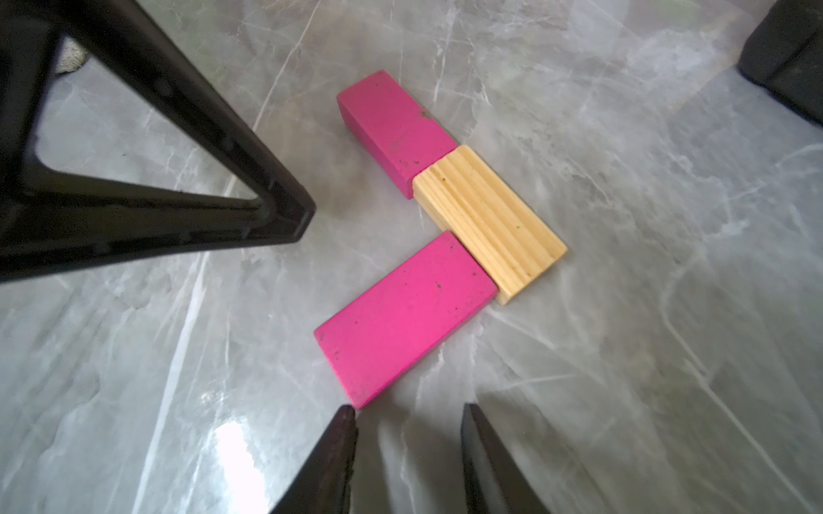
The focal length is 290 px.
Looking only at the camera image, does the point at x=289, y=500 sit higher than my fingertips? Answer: No.
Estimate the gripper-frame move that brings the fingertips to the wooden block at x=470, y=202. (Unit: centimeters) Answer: Move the gripper 2.3 cm right, 5.4 cm up and 4.9 cm forward.
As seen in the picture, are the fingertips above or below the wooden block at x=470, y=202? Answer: The fingertips appear below the wooden block at x=470, y=202 in the picture.
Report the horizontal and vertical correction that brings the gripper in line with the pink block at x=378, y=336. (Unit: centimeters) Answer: Adjust 1.1 cm left and 2.2 cm up.
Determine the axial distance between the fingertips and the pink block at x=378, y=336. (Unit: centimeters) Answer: Roughly 1.3 cm.
